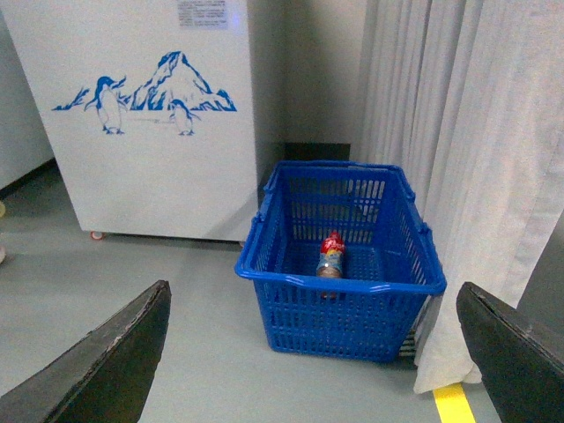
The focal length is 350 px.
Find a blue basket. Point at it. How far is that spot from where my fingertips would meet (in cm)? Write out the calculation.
Where the fingertips would meet: at (309, 294), depth ≈ 10.0 cm
Blue basket: at (357, 316), depth ≈ 61.2 cm
Ahead = object depth − fingertip depth = 61.2 − 10.0 = 51.2 cm
Right of the fingertips ≈ 12.3 cm
Down from the fingertips ≈ 15.4 cm
Total distance = √(ahead² + right² + down²) = √(51.2² + 12.3² + 15.4²) = 54.9 cm
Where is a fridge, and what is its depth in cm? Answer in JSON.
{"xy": [157, 92], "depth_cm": 73.8}
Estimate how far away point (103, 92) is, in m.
0.75
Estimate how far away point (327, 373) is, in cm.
68.2
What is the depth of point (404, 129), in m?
0.77
